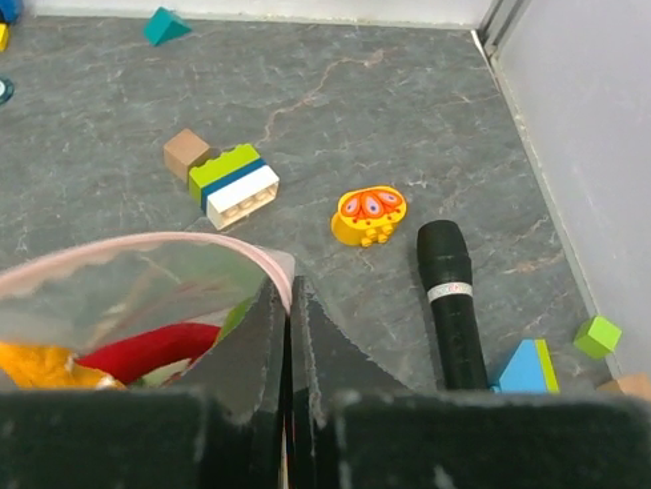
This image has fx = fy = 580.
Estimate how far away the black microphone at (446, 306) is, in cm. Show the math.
Actual size ≈ 3.4 cm
Opposite edges: (430, 309), (472, 303)
Apparent size = sqrt((472 - 430)^2 + (309 - 303)^2) = 42 px
Depth = focal length * actual size / apparent size = 580 * 3.4 / 42 = 47.0 cm
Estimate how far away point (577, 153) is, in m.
0.591
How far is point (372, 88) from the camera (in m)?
0.626
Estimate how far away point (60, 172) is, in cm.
51.4
